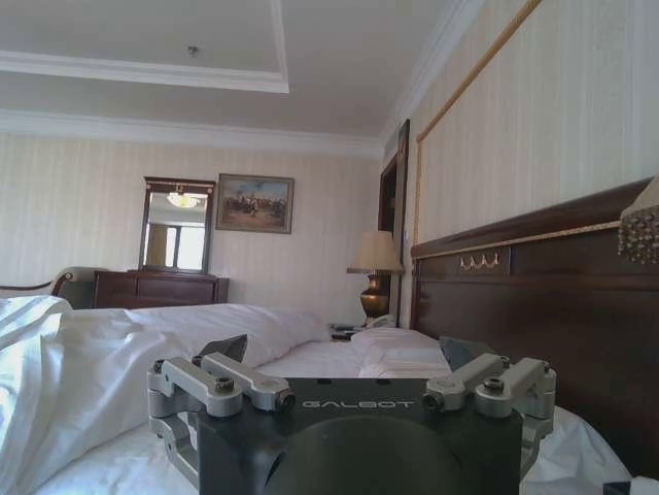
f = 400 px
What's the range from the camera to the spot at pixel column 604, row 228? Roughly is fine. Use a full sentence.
The distance between the camera and the spot at pixel column 604, row 228 comes out to 92 cm.
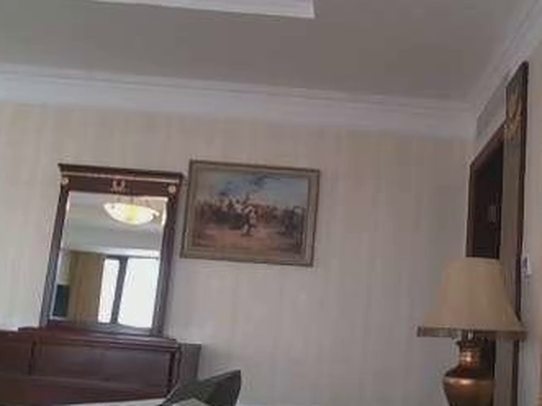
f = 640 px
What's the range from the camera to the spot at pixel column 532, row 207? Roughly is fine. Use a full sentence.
The distance between the camera and the spot at pixel column 532, row 207 comes out to 243 cm.
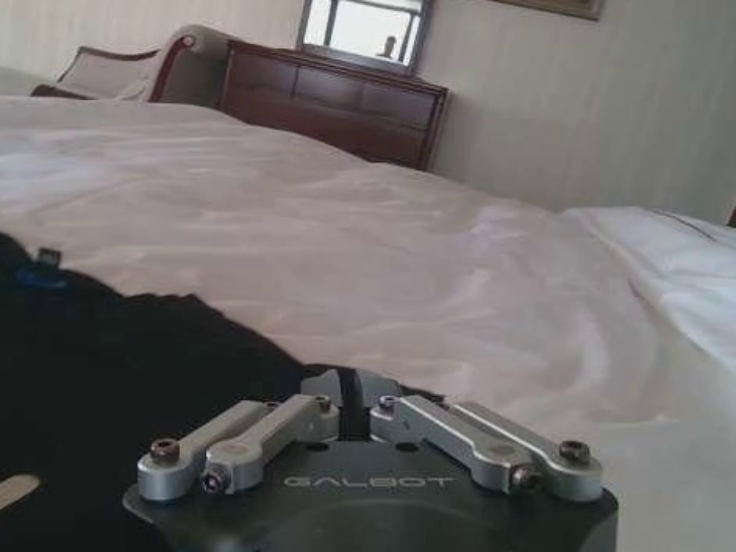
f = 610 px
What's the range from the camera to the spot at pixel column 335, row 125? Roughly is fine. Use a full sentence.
The distance between the camera and the spot at pixel column 335, row 125 comes out to 296 cm.
